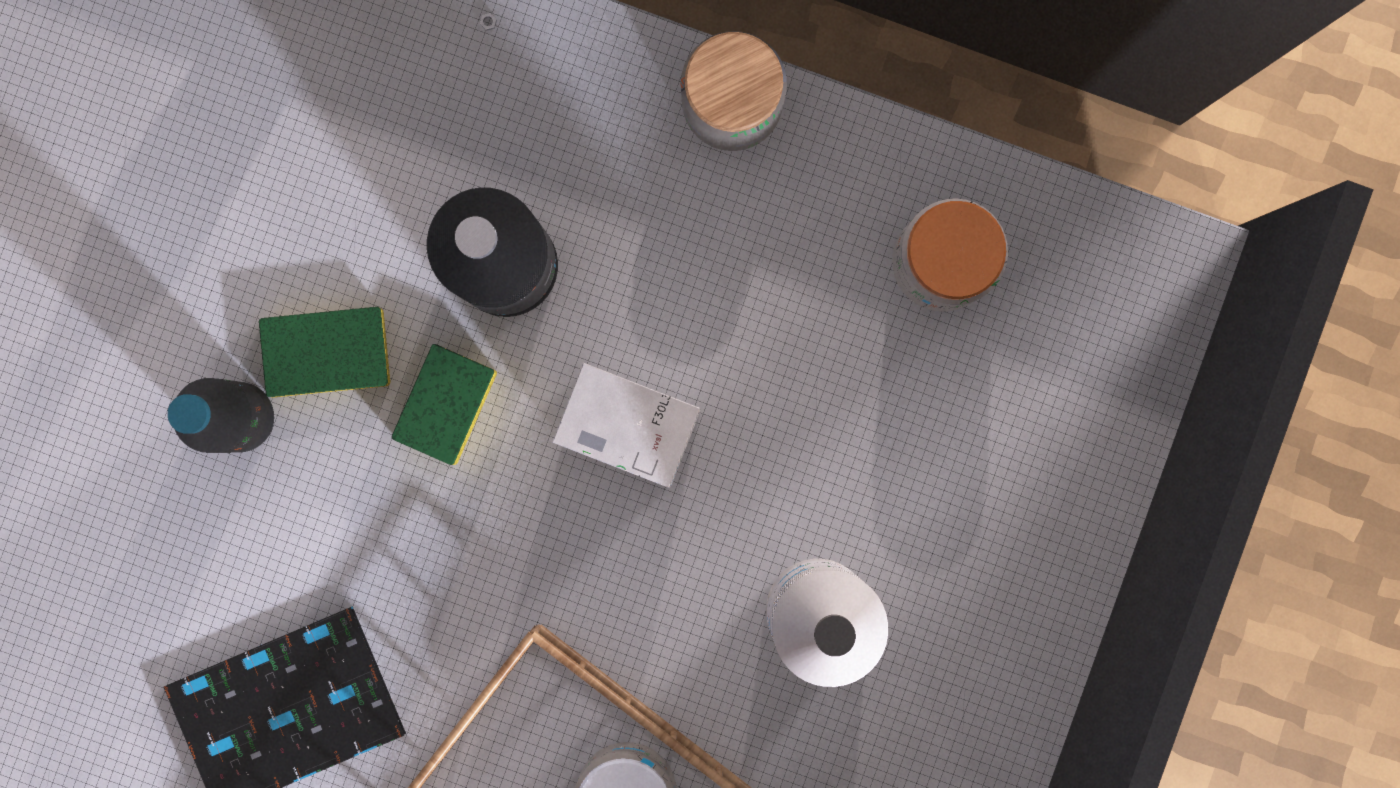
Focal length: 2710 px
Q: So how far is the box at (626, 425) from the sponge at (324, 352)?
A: 0.30 m
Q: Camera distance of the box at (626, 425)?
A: 2.13 m
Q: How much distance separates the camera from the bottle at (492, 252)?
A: 2.00 m
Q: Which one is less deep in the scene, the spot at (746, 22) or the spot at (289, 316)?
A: the spot at (289, 316)
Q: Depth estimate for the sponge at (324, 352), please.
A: 2.27 m
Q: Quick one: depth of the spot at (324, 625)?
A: 2.28 m
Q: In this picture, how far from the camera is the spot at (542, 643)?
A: 2.20 m
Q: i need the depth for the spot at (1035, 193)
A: 2.30 m
